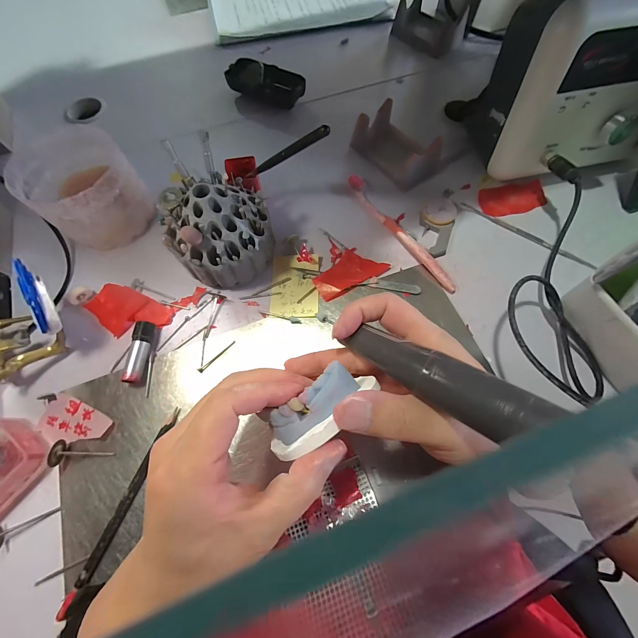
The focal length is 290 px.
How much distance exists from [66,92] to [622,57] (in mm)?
673

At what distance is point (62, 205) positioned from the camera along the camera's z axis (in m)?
0.259

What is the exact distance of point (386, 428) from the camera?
142mm

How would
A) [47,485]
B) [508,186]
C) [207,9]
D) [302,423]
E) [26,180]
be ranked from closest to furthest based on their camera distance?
[302,423]
[47,485]
[26,180]
[508,186]
[207,9]

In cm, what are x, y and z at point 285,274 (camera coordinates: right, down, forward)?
(-3.8, -5.0, 31.9)

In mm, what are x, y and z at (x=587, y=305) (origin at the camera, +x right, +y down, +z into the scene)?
(240, -12, 256)

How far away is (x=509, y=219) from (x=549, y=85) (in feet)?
0.406

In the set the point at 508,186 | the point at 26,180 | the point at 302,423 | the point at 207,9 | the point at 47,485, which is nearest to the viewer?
the point at 302,423

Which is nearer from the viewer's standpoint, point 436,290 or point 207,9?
point 436,290

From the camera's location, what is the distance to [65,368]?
27.8 centimetres

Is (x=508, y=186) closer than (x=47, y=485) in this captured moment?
No

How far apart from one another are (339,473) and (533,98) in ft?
1.311

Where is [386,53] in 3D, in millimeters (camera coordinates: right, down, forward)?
(108, -427, 460)

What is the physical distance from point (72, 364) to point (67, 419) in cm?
5.3

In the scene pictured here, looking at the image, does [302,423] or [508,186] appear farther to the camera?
[508,186]

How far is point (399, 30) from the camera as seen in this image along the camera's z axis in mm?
464

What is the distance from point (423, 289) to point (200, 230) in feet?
0.750

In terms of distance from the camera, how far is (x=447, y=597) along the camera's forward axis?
202 millimetres

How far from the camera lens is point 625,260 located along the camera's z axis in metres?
0.224

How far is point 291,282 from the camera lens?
316mm

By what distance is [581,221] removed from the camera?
1.150ft

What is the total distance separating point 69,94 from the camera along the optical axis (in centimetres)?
41.9

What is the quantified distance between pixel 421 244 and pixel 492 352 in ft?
0.458
